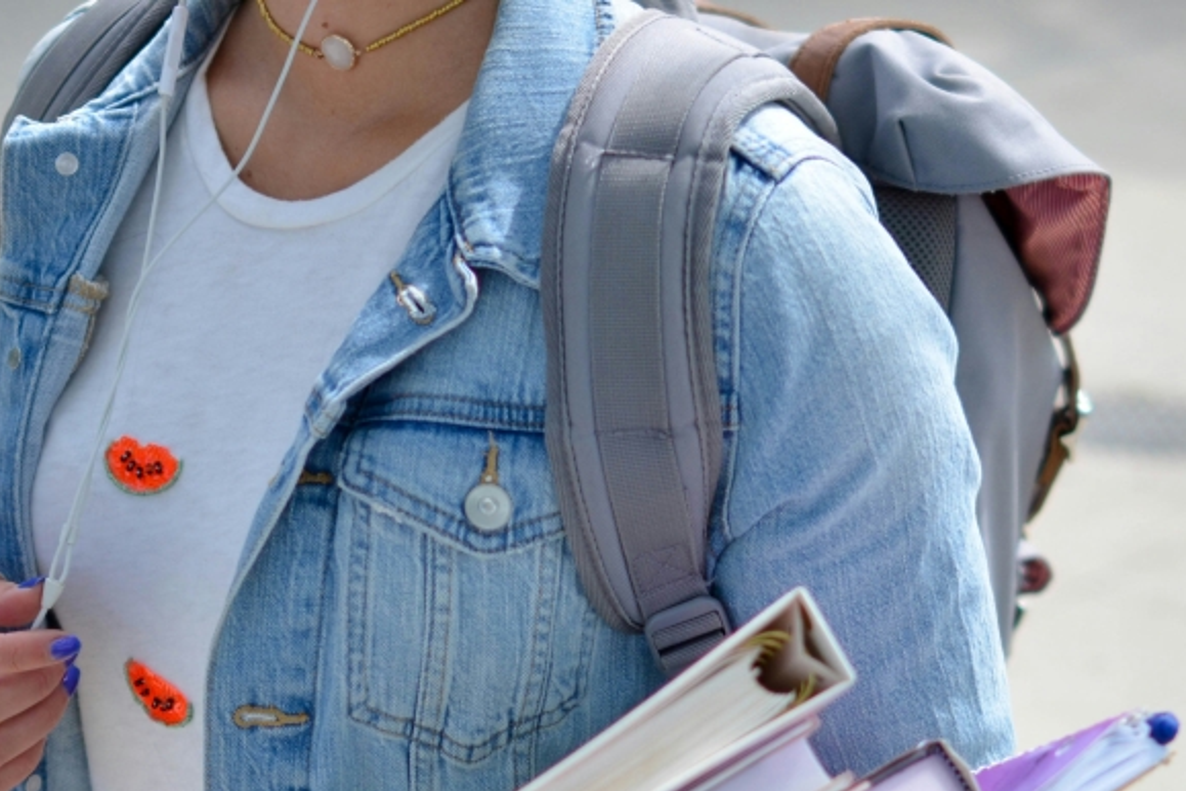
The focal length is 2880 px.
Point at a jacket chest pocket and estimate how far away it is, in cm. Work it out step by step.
Location: (457, 591)
Endpoints: (425, 423), (486, 759)
Size in pixels = sqrt((486 - 425)^2 + (759 - 423)^2) = 341 px
Physical size: about 12.7 cm
Depth = focal length * physical size / size in pixels = 2880 * 12.7 / 341 = 107.3 cm
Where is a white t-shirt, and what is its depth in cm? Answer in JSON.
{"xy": [177, 597], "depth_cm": 112.0}
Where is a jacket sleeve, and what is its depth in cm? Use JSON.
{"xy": [875, 580], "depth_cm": 100.6}
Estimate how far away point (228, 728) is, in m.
1.11
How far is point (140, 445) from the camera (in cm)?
112.7
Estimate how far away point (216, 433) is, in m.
1.12
